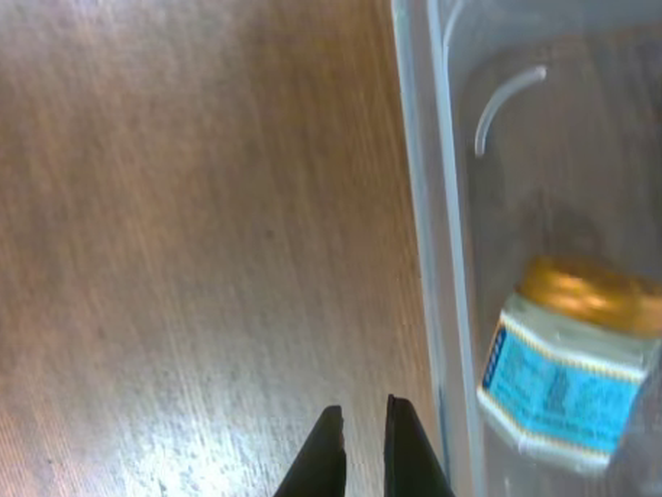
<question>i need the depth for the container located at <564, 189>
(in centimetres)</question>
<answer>15.3</answer>
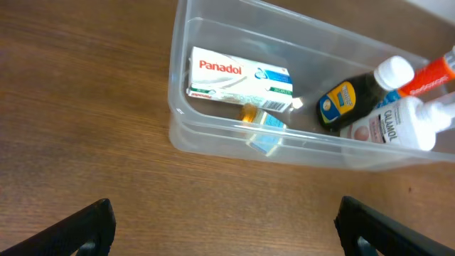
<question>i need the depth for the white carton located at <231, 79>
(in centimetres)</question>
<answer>24.8</answer>
